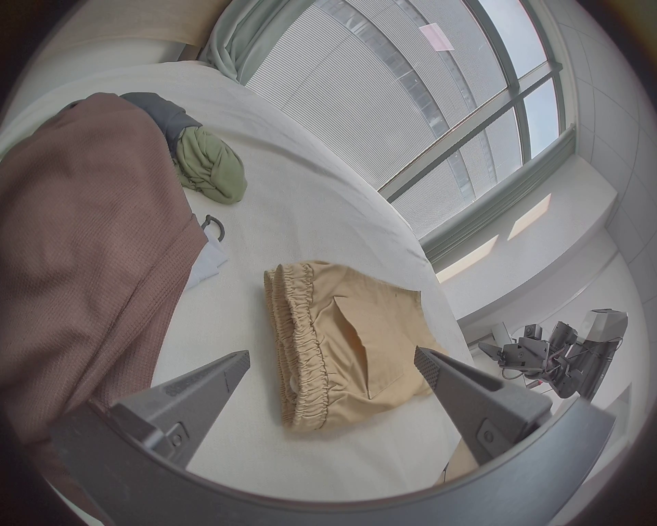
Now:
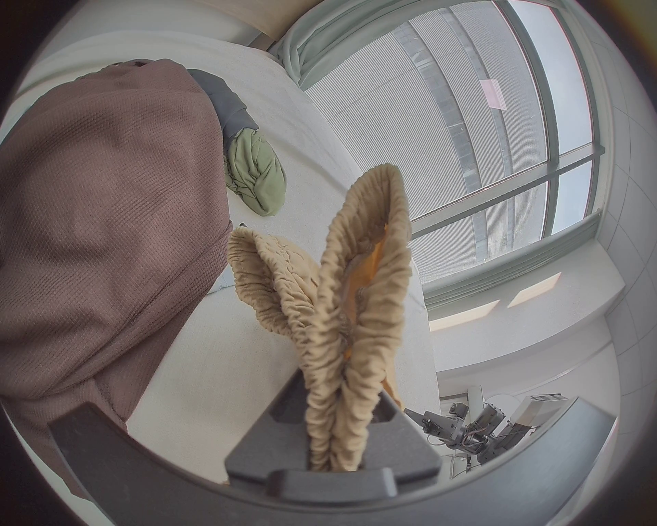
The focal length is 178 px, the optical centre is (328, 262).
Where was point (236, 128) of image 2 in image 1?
[177, 129]
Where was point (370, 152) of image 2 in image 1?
[329, 125]
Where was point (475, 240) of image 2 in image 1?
[459, 185]
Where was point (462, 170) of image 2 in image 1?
[427, 119]
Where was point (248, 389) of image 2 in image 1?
[255, 377]
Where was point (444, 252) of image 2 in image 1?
[431, 202]
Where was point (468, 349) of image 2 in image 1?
[481, 290]
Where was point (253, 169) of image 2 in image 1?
[204, 161]
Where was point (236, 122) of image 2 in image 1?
[176, 124]
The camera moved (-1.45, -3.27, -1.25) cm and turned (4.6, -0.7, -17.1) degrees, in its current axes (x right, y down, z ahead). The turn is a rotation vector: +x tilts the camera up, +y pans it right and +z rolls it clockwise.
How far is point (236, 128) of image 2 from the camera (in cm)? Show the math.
Match in image 1: (177, 129)
Lens distortion: too large to triangulate
Depth by eye ≈ 17.5 cm
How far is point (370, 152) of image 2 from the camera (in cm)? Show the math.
Match in image 1: (329, 125)
Lens distortion: too large to triangulate
Depth by eye ≈ 107.2 cm
